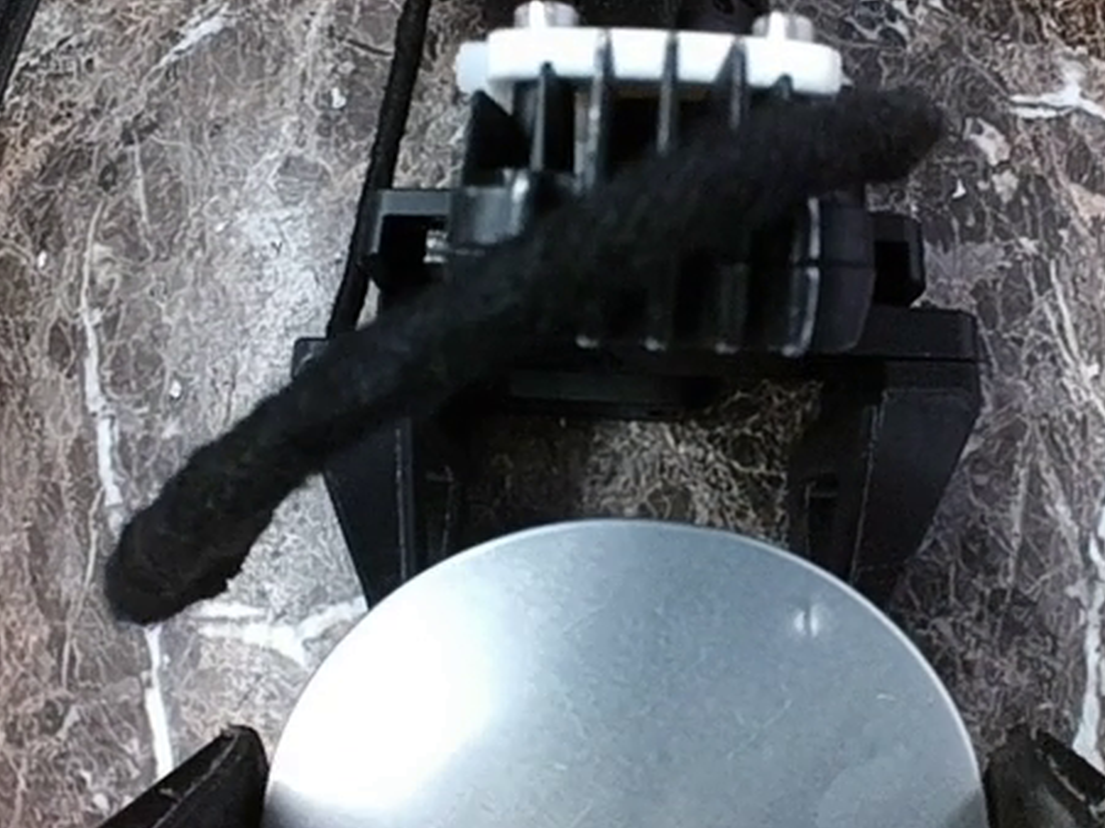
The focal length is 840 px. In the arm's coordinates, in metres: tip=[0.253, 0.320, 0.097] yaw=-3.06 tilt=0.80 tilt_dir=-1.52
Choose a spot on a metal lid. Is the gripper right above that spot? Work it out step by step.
Metal lid: pixel (621, 733)
Spot straight below the gripper: (631, 787)
Offset right in the image ~ -0.001 m
Offset up in the image ~ 0.008 m
Image right, in the arm's axes = (cos(yaw), sin(yaw)) = (cos(-3.06), sin(-3.06)) = (-0.997, -0.082)
Image up, in the arm's axes = (-sin(yaw), cos(yaw)) = (0.082, -0.997)
Move = offset right * image right + offset up * image up = -0.001 * (-0.997, -0.082) + 0.008 * (0.082, -0.997) = (0.002, -0.008) m
New position = tip + move = (0.253, 0.320) + (0.002, -0.008) = (0.255, 0.312) m
Distance to move = sqrt(0.002**2 + (-0.008)**2) = 0.008 m
Lined up (within 0.02 m)? 0.008 < 0.02, so yes
